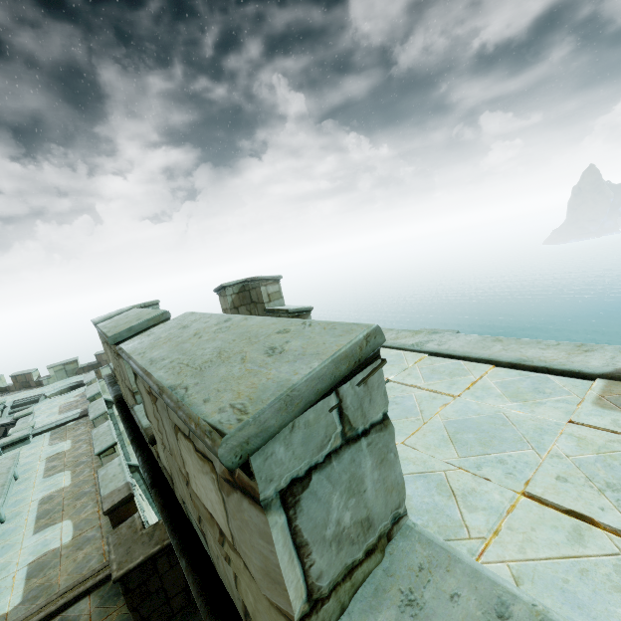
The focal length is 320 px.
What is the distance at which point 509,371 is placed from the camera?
3.46m

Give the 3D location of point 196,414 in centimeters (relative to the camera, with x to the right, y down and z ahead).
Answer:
(-34, 31, 95)

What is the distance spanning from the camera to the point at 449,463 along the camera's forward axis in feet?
7.58

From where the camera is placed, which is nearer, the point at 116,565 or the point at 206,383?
the point at 206,383

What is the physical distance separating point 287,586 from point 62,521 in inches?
527

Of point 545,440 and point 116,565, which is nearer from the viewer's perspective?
point 545,440

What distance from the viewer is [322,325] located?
1254 mm

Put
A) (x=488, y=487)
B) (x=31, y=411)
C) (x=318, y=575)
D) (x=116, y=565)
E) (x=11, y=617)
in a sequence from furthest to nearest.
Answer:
(x=31, y=411) > (x=11, y=617) > (x=116, y=565) > (x=488, y=487) > (x=318, y=575)

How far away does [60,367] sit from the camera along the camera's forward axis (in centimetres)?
2761

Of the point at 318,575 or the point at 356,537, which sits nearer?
the point at 318,575

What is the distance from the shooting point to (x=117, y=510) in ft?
24.5

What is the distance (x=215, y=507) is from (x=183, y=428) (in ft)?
1.11

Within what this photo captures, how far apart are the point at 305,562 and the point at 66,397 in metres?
27.8

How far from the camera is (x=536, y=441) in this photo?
92.1 inches

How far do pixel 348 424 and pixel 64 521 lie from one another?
44.3ft

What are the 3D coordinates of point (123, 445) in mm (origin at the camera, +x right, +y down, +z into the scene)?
(-11674, 8491, 19811)

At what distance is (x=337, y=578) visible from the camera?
1.03 m

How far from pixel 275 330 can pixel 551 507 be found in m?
1.88

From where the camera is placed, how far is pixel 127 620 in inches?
249

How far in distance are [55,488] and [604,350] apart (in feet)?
54.5

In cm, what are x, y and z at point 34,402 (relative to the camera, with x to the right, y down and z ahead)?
(-2103, 708, 2411)

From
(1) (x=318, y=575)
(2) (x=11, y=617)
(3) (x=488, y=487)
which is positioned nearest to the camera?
(1) (x=318, y=575)

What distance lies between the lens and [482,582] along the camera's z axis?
3.21ft
